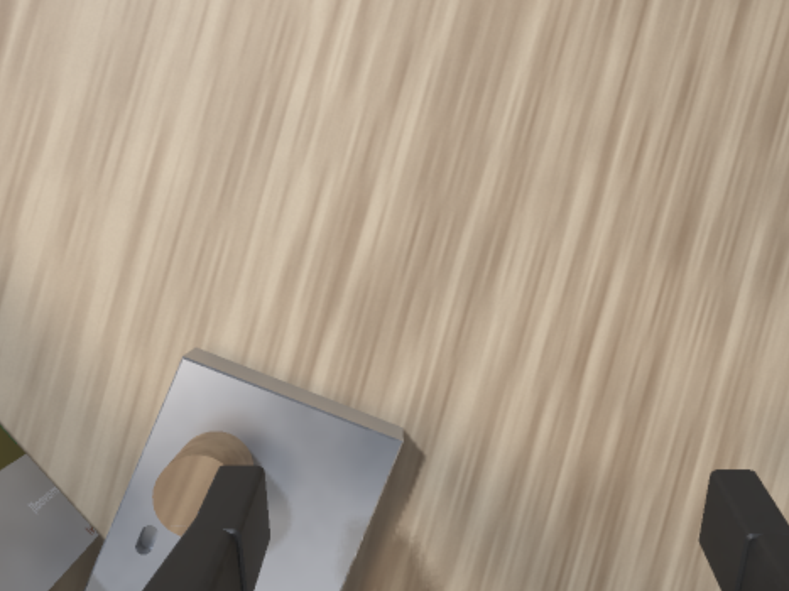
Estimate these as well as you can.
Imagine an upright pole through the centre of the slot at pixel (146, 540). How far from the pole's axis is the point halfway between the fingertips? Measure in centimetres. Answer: Approximately 8 cm.
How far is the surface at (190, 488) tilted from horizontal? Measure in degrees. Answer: Approximately 0 degrees.
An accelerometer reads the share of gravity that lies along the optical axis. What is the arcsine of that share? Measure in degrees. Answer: Approximately 83 degrees.
